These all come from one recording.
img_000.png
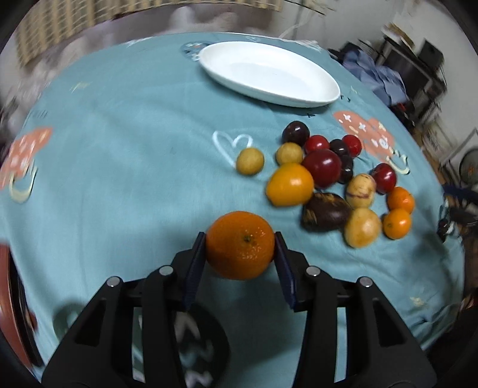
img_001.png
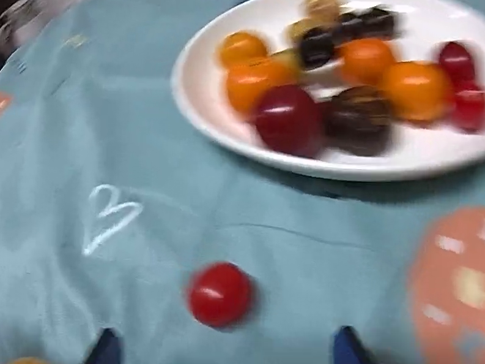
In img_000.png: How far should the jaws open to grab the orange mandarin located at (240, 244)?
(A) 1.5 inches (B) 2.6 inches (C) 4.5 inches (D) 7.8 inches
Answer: (A) 1.5 inches
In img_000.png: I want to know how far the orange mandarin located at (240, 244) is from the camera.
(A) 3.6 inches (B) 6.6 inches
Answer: (A) 3.6 inches
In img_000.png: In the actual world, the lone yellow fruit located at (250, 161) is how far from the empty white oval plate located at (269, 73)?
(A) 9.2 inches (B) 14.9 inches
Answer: (A) 9.2 inches
